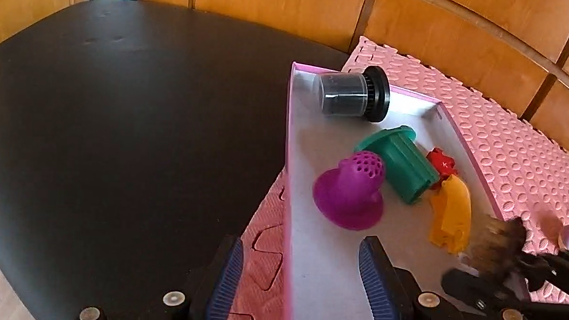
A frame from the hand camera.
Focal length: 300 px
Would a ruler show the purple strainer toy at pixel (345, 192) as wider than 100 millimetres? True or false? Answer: False.
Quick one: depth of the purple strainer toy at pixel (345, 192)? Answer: 20.1 centimetres.
